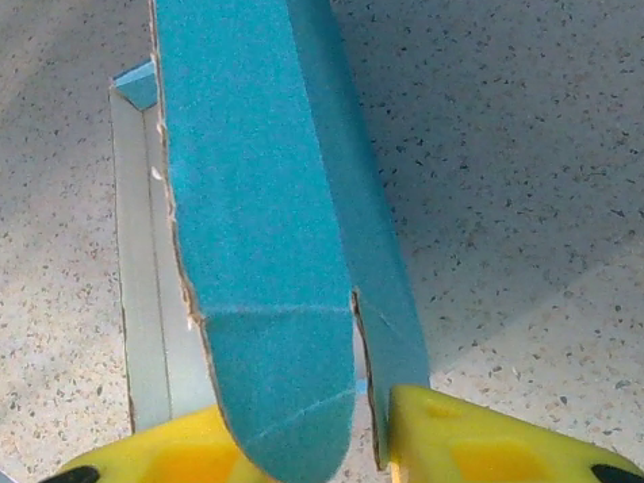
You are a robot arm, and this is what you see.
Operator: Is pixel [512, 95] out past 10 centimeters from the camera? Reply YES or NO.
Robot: YES.
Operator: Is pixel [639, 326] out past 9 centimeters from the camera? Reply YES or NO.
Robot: YES.
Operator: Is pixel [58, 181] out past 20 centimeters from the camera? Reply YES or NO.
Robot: YES.
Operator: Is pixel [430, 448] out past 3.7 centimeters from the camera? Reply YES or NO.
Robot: YES.
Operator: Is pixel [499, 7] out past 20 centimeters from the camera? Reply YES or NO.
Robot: YES.
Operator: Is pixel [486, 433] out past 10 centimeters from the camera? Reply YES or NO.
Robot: NO.
